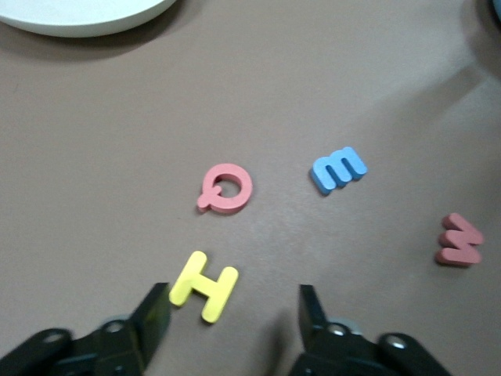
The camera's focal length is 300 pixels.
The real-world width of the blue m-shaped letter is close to 23mm.
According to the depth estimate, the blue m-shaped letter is 210mm from the camera.
